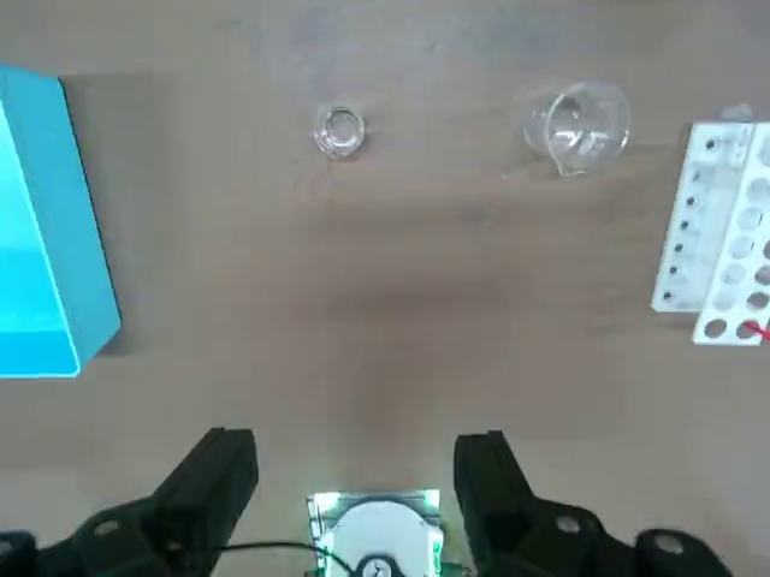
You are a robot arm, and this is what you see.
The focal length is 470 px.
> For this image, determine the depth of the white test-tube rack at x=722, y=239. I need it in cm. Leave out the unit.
45.2
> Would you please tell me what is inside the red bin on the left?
The bin is blue, and it looks empty.
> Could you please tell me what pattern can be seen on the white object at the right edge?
Rows of round holes
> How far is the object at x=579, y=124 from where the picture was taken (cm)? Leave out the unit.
50.4
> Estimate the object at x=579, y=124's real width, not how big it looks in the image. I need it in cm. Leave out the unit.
10.8
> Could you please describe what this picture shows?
A pair of black gripper fingers reaches over a brownish-grey surface holding a blue bin, two clear glass containers, white pieces with round holes, and a small device with a white rounded top and green lights.
